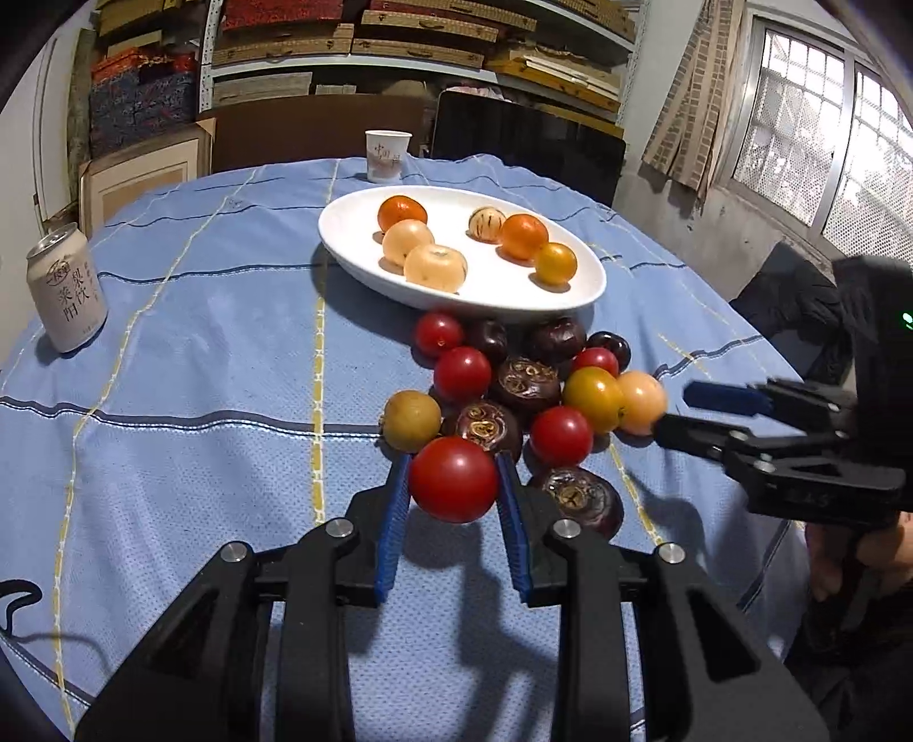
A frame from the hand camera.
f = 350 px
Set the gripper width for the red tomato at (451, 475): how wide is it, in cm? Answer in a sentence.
The true width of the red tomato at (451, 475) is 3.0 cm.
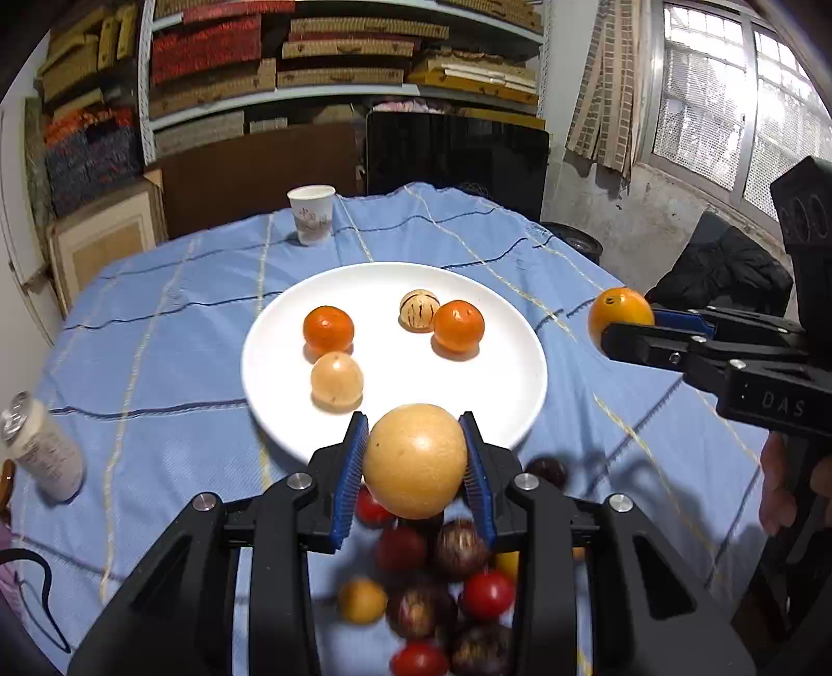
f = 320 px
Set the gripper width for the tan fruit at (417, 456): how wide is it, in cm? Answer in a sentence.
The true width of the tan fruit at (417, 456) is 3.2 cm.
